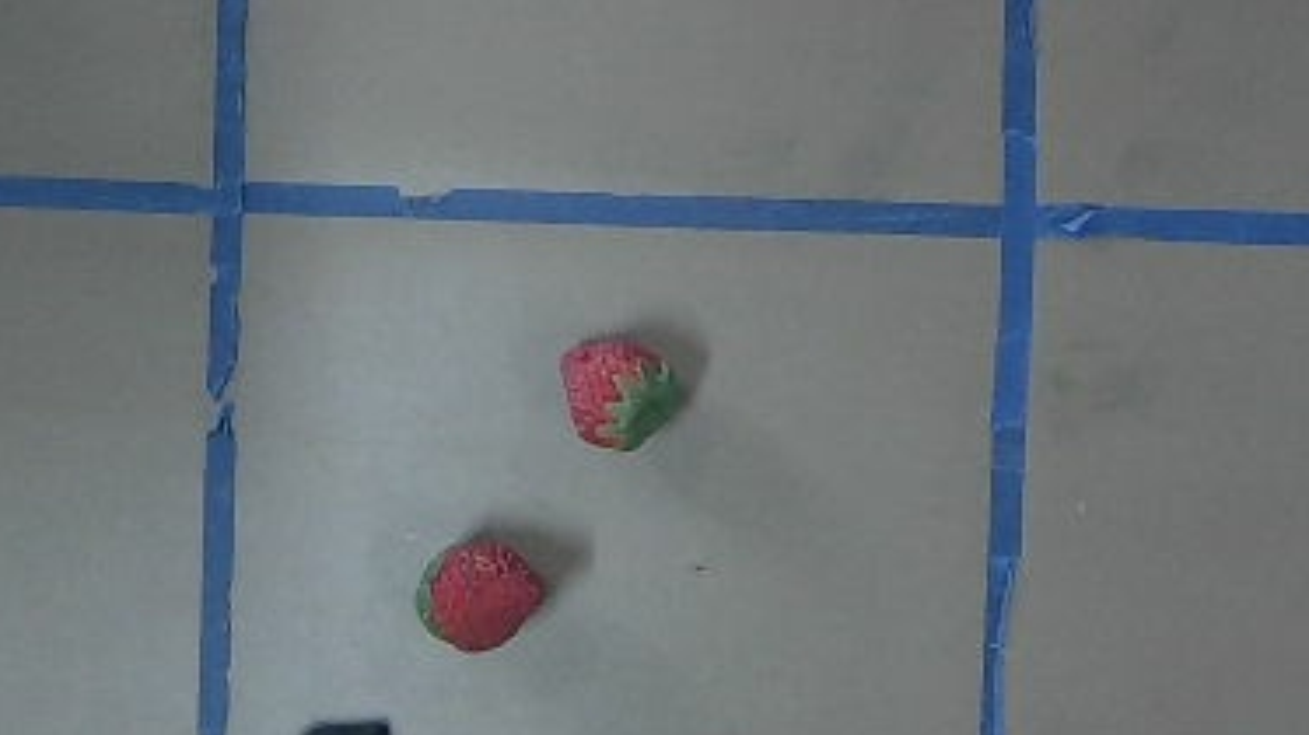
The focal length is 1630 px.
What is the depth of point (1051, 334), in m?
0.488
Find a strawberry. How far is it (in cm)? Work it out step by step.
Location: (624, 390)
Edge pixels: (573, 351), (655, 433)
Apparent span = sqrt((655 - 573)^2 + (433 - 351)^2) = 116 px
Actual span ≈ 3.4 cm
Distance from the camera = focal length * actual span / apparent span = 1630 * 3.4 / 116 = 47.8 cm
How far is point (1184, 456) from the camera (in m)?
0.487
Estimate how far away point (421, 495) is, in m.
0.505
